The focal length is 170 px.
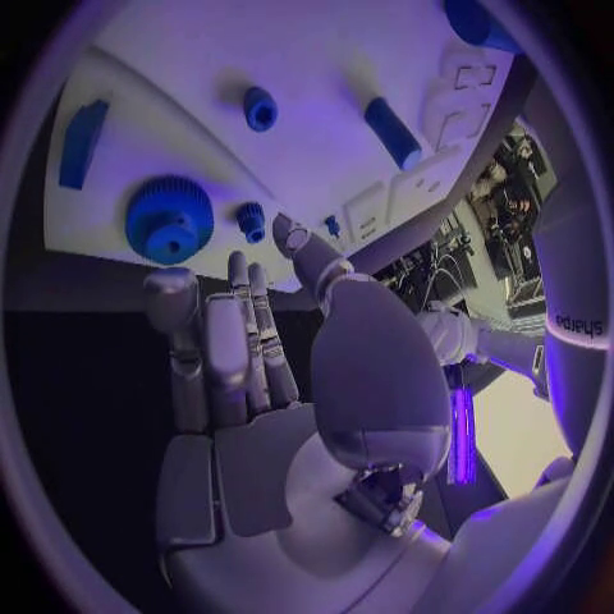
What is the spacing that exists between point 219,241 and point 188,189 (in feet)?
0.211

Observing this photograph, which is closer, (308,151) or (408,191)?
(308,151)

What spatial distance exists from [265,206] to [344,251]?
7.93 inches

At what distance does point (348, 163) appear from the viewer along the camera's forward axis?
12.2 centimetres

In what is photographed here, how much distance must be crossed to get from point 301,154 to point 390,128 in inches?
2.28

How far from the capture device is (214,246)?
0.146 metres

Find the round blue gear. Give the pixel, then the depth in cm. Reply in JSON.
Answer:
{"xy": [169, 221], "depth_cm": 7.8}

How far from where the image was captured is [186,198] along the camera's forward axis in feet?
0.262

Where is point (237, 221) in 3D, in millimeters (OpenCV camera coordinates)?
(-57, -59, 135)

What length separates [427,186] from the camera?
183 millimetres

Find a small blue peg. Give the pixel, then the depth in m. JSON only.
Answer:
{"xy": [252, 221], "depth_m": 0.122}

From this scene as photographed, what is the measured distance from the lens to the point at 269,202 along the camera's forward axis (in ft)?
0.436

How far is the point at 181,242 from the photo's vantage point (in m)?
0.092

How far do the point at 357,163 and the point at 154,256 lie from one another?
0.168 m

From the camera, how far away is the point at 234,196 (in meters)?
0.111

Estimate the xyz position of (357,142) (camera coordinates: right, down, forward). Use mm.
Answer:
(40, -98, 102)

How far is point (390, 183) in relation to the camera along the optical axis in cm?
17.0

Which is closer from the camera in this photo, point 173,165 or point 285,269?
point 173,165
